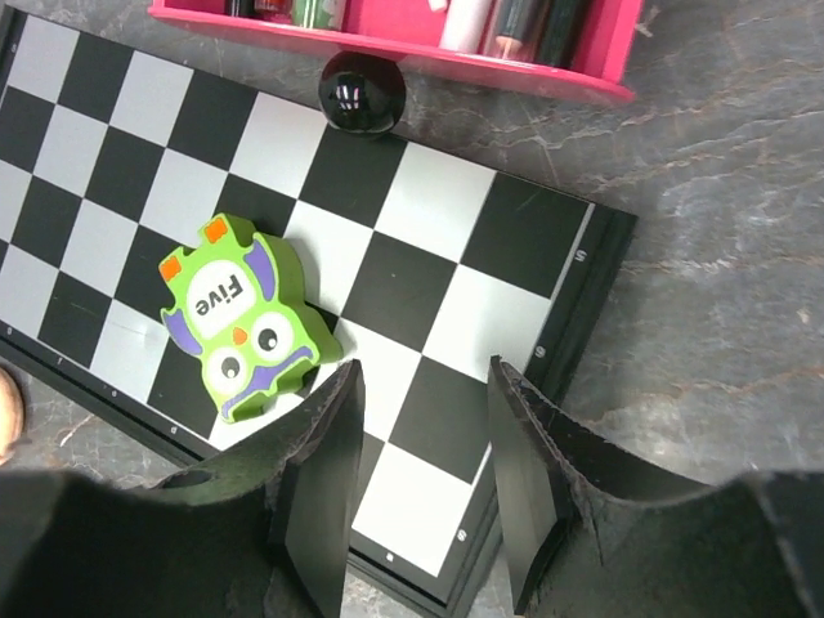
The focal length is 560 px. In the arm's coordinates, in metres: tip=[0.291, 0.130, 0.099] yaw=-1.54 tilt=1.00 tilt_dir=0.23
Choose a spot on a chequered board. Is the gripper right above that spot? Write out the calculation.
Chequered board: pixel (128, 144)
Where the gripper would land: (468, 368)
Offset right in the picture ≈ -0.154 m
Offset up in the picture ≈ 0.098 m
Picture right, in the arm's axes = (cos(yaw), sin(yaw)) = (cos(-1.54), sin(-1.54)) = (0.031, -1.000)
Picture up, in the arm's axes = (-sin(yaw), cos(yaw)) = (1.000, 0.031)
Move = offset right × picture right + offset up × picture up = -0.154 × (0.031, -1.000) + 0.098 × (1.000, 0.031) = (0.093, 0.157) m
New position = tip + move = (0.291, 0.130) + (0.093, 0.157) = (0.384, 0.287) m
Length of the move = √(0.093² + 0.157²) = 0.182 m
Lined up (within 0.02 m)? 0.182 ≥ 0.02, so no
